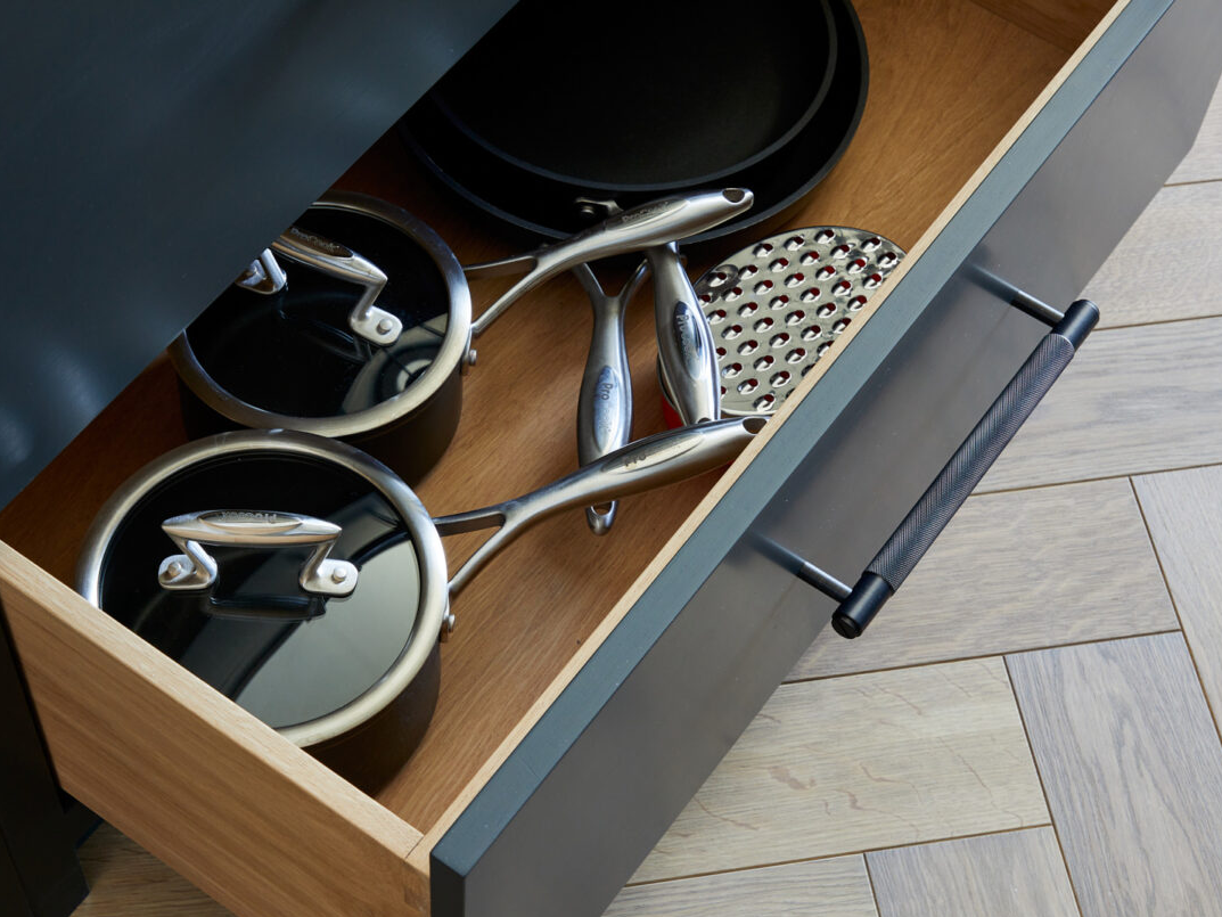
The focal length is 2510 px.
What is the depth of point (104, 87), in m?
0.985
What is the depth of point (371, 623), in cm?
116.5
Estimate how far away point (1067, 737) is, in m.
1.577
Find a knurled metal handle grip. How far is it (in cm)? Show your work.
Location: (964, 472)
Endpoints: (841, 632), (1093, 304)
Apparent size = sqrt((1093 - 841)^2 + (632 - 304)^2) = 414 px
Actual size: about 20.0 cm
Distance from the camera = focal length * actual size / apparent size = 2510 * 20.0 / 414 = 121.3 cm
